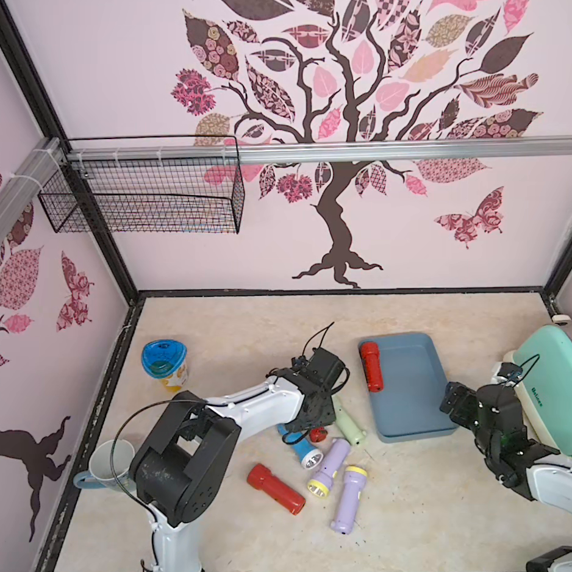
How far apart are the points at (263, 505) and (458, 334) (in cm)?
63.9
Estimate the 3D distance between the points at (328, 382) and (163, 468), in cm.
35.0
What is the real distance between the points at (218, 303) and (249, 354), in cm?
21.5
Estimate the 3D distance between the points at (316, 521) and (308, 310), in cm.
55.4
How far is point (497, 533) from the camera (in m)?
0.83
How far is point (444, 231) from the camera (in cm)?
115.3
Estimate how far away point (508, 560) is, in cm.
80.7
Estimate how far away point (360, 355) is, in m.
1.06
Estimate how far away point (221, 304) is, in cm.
121.6
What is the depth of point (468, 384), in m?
1.05
